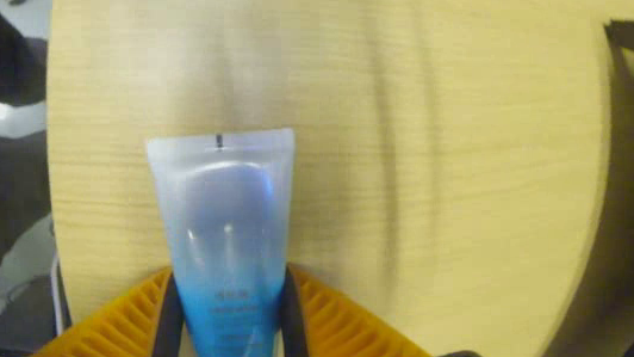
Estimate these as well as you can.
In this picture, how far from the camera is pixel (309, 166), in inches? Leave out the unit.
6.1
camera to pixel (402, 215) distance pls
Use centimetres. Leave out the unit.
16.9
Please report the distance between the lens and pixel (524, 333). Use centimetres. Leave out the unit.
20.0
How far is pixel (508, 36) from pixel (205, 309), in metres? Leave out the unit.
0.190
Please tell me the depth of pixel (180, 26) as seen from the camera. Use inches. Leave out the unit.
5.3
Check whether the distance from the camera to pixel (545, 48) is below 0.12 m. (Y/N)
N
